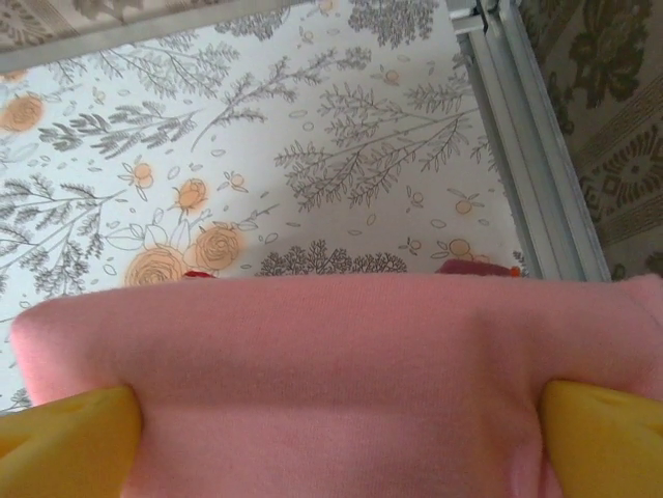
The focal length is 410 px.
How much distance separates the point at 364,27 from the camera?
26.7 centimetres

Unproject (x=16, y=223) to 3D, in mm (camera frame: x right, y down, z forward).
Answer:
(-206, -16, 258)

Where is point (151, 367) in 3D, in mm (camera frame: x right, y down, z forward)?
(-40, 26, 88)

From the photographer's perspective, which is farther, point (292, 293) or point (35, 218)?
point (35, 218)

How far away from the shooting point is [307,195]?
0.245 m

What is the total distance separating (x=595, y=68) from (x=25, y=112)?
0.369 meters

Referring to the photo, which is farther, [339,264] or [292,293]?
[339,264]

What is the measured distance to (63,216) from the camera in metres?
0.256

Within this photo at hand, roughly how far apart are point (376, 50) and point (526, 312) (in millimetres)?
228

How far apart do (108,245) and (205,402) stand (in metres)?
0.199

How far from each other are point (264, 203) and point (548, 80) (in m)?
0.213

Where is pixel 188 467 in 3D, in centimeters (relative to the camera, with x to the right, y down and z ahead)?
(-3.4, 5.1, 9.3)

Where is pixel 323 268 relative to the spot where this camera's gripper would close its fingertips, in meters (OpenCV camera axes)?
(-0.007, -0.024, 0.141)

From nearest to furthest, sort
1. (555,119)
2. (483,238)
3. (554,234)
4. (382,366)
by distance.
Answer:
(382,366)
(483,238)
(554,234)
(555,119)

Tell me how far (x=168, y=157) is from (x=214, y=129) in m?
0.035

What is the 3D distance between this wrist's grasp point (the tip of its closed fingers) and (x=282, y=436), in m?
0.015

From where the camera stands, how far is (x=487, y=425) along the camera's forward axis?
85 mm

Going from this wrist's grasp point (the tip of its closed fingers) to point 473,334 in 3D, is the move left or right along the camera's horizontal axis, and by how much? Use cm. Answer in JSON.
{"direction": "right", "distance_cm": 2.7}

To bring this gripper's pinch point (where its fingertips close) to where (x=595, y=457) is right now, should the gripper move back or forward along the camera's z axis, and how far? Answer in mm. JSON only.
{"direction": "back", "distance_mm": 18}

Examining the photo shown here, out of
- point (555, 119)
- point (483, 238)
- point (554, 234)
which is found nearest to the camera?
point (483, 238)

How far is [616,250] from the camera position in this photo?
240 millimetres

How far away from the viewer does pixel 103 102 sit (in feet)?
0.894

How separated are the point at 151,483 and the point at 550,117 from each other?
0.981ft

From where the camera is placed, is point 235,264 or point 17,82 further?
point 17,82

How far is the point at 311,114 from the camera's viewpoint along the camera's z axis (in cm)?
25.6

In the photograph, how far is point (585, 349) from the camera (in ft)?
0.275

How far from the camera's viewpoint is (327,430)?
8.6 centimetres
